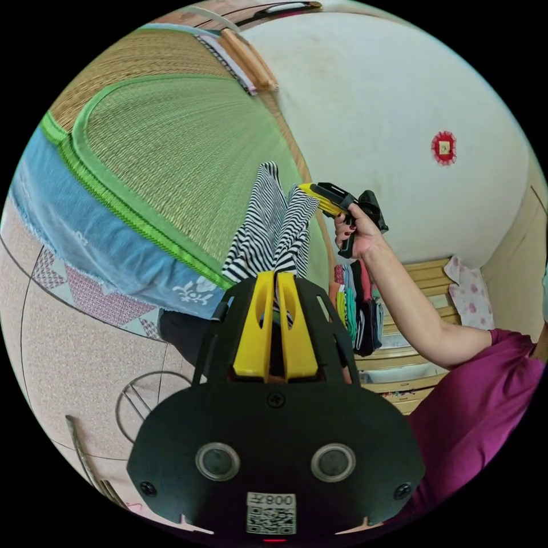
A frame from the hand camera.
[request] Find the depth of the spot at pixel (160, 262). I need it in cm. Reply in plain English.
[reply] 20.4 centimetres, roughly.
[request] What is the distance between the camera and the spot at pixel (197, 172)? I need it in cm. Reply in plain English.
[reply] Around 24.4 centimetres.
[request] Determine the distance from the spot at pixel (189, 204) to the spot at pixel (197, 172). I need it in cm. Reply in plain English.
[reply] Close to 8.0 centimetres.
